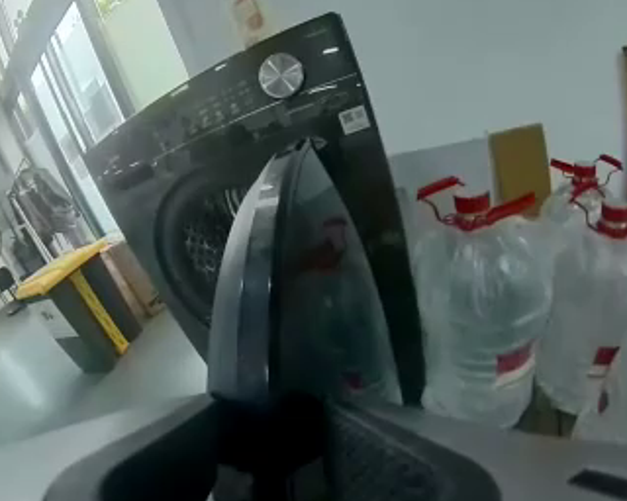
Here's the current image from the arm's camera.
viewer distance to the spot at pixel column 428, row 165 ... 97 cm
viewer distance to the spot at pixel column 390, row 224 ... 50 cm
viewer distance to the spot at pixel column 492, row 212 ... 47 cm
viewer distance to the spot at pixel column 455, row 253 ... 51 cm
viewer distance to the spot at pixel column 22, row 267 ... 320 cm
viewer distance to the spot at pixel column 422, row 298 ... 57 cm
